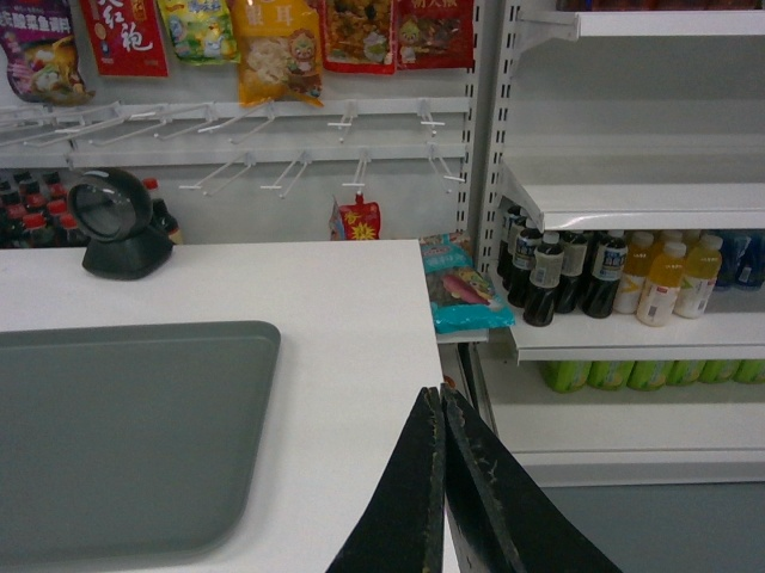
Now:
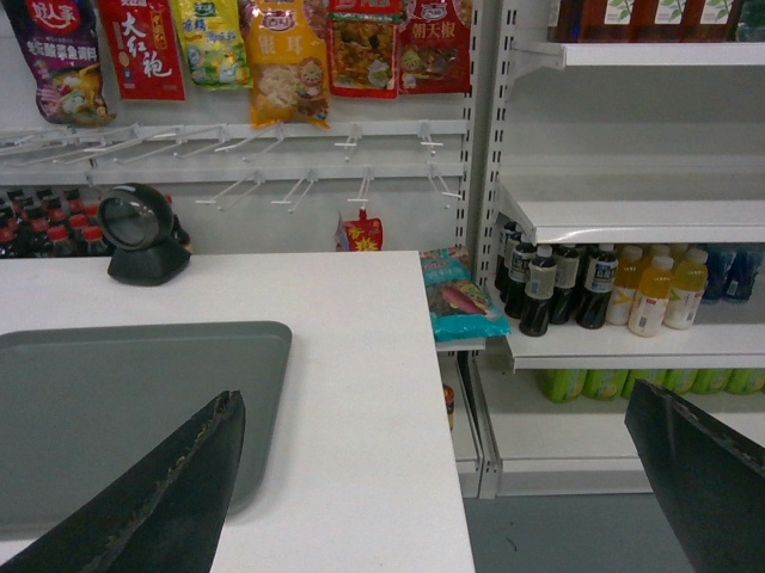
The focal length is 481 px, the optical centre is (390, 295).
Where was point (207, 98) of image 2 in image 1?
[191, 74]
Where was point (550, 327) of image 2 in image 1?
[555, 316]
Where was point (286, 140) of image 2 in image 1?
[277, 119]
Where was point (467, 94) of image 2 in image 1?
[470, 70]
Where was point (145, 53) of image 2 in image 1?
[123, 24]
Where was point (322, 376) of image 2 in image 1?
[313, 383]
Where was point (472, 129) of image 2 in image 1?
[475, 107]
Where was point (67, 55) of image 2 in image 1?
[38, 26]
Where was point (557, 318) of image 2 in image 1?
[563, 307]
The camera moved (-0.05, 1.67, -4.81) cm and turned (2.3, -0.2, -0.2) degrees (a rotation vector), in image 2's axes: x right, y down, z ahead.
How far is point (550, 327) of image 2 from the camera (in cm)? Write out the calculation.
In image 1: (555, 316)
Lens distortion: small
With the camera's turn undone = (555, 316) rotated by (-2.3, 0.2, 0.2) degrees = (557, 336)
Shift in y = 336 - 327 = 9 px, too small to triangulate
Estimated depth ≈ 108.3 cm
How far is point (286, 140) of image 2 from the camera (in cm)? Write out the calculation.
In image 1: (277, 119)
Lens distortion: small
With the camera's turn undone = (277, 119) rotated by (-2.3, 0.2, 0.2) degrees = (281, 140)
Shift in x = 281 - 286 = -5 px, too small to triangulate
Estimated depth ≈ 108.9 cm
